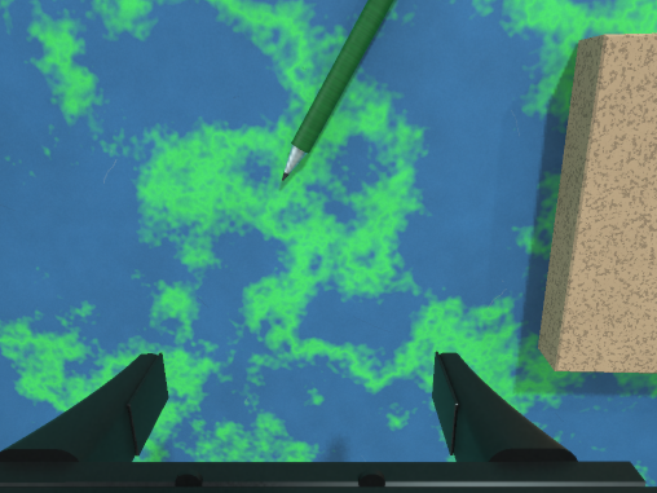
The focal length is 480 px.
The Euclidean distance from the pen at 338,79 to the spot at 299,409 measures 0.15 meters.
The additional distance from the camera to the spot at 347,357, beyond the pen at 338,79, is 0.05 meters.
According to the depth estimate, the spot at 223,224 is 0.21 meters from the camera.
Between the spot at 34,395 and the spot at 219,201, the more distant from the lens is the spot at 34,395.
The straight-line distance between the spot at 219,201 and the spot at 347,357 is 0.09 meters.
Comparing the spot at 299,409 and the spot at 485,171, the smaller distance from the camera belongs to the spot at 485,171.
